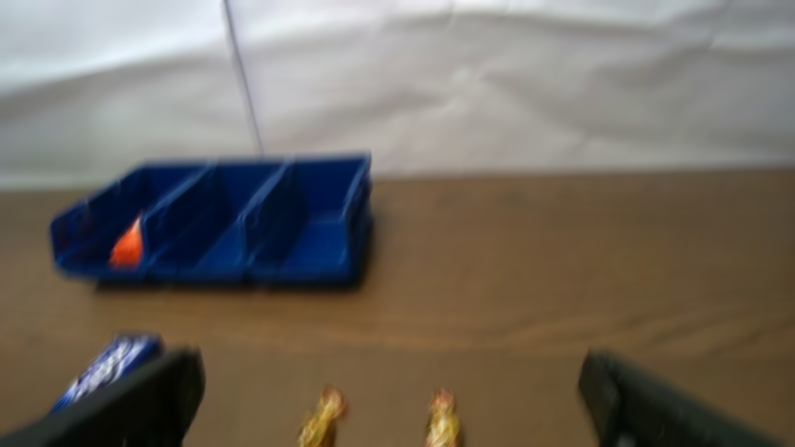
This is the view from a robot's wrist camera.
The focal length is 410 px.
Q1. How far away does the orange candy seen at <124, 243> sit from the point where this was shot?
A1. 0.42 m

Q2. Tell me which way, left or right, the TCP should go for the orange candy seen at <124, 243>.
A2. left

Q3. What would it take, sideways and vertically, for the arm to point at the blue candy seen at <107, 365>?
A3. left by 0.21 m; down by 0.16 m

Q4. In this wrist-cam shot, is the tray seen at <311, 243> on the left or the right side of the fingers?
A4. left

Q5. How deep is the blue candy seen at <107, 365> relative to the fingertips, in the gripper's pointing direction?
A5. 0.14 m

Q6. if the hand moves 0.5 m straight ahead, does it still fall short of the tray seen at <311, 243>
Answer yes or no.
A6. no

